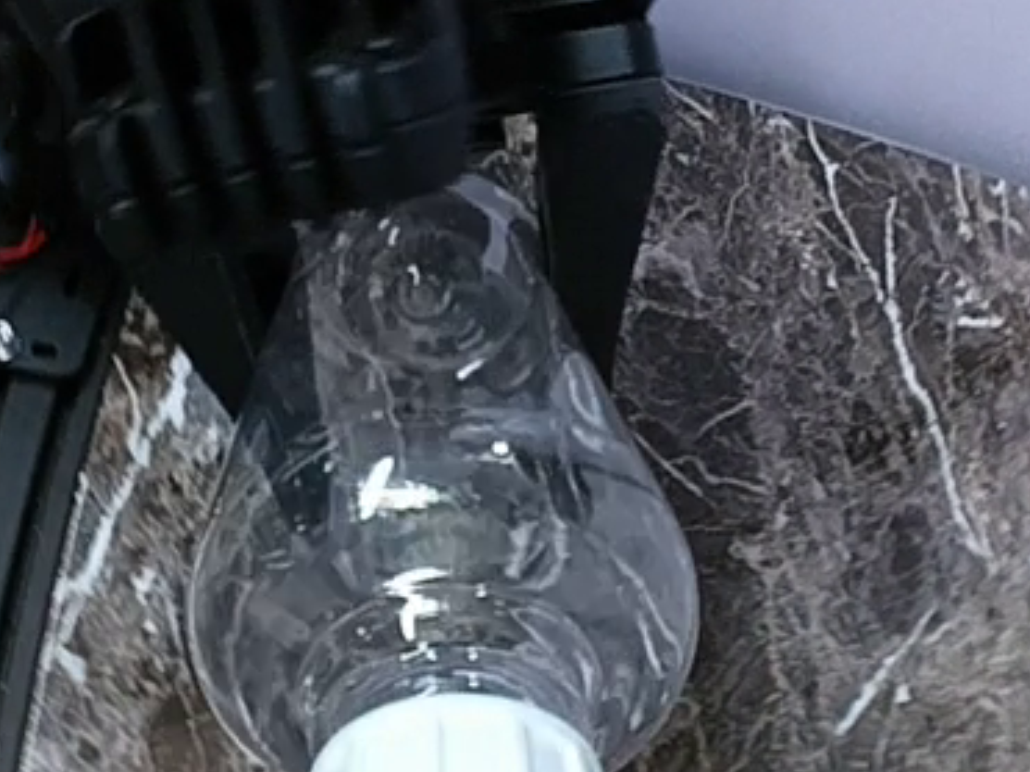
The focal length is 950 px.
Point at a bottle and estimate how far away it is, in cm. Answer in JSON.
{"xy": [442, 590], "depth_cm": 9.9}
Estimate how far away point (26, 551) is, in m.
0.325
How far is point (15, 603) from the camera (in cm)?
31.5
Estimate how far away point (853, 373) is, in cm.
45.8
